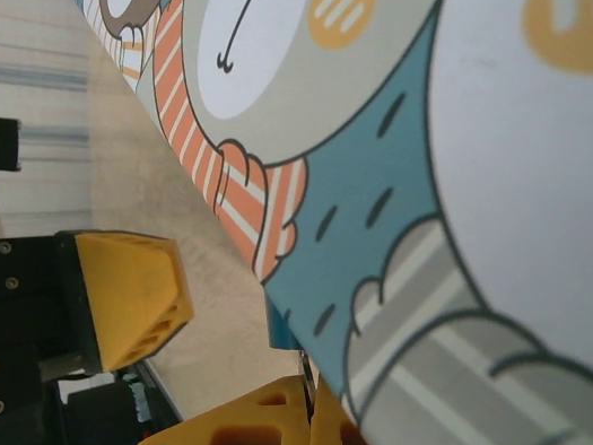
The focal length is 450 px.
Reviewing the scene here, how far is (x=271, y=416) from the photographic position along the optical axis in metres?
0.073

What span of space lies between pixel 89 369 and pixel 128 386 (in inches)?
9.55

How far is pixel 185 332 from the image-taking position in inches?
13.01

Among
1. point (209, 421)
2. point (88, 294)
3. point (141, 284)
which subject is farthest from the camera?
point (88, 294)

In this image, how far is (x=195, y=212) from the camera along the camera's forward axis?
0.970ft

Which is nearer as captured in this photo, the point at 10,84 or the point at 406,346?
the point at 406,346

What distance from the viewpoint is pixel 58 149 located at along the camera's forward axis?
0.612 m

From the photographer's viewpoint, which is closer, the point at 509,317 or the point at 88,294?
the point at 509,317

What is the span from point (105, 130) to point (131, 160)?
0.105m

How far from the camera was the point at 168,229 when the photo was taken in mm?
342

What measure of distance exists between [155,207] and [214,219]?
0.115 metres

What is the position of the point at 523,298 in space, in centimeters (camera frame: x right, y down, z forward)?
(1.7, 0.6, 3.2)

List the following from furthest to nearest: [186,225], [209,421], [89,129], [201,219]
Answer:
[89,129]
[186,225]
[201,219]
[209,421]

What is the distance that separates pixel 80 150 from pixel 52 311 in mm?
498

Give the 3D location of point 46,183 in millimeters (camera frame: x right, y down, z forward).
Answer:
(-340, -53, 614)

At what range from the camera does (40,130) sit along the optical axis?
0.597 m

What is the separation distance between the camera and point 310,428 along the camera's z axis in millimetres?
69

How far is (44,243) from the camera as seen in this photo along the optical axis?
19.4cm

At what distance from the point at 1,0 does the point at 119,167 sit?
0.928 feet

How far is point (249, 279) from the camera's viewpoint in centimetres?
24.0

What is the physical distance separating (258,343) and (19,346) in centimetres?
10.8

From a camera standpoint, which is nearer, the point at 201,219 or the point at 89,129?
the point at 201,219

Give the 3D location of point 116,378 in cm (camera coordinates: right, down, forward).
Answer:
(-16.8, 14.7, 41.6)
